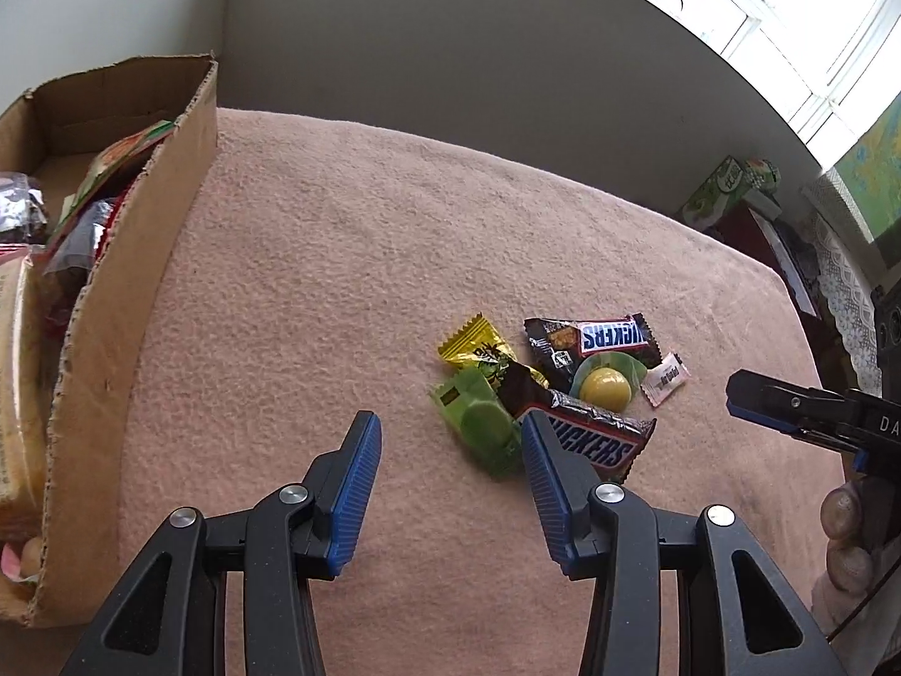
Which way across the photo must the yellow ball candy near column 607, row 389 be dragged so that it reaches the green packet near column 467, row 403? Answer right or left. Left
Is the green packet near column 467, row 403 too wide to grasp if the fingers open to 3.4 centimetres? Nope
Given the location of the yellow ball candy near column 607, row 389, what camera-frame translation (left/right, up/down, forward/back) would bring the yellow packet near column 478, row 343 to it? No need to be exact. Right: 6 centimetres, down: 2 centimetres, back: 0 centimetres
